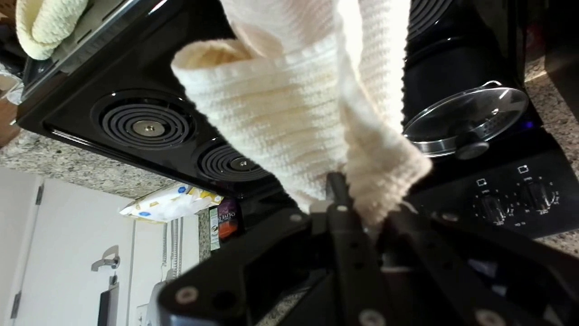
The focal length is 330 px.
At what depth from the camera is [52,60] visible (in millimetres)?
490

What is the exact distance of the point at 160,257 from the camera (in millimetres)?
1325

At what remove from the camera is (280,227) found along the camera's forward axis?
115mm

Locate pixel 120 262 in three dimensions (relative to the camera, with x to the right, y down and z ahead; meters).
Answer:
(-0.763, 0.441, 1.477)

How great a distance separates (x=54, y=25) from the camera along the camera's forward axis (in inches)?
18.05

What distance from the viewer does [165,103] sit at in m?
0.545

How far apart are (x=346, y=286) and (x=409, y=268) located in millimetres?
30

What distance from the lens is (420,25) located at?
0.479 metres

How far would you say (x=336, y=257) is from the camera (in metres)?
0.092

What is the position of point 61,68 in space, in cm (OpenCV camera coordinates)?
(-33.2, -13.8, 47.9)

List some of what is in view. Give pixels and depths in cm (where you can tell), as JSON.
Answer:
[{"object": "lidded pot", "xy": [470, 118], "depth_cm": 55.8}, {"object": "towel", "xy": [280, 104]}]

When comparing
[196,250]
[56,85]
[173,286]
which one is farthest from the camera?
[196,250]

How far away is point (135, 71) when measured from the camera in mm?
483

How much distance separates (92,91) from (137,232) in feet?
3.606

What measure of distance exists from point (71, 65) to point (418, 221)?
1.735 feet

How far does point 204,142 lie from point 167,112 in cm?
11.5

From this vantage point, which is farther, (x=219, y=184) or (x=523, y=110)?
(x=219, y=184)

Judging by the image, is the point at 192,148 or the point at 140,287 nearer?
the point at 192,148
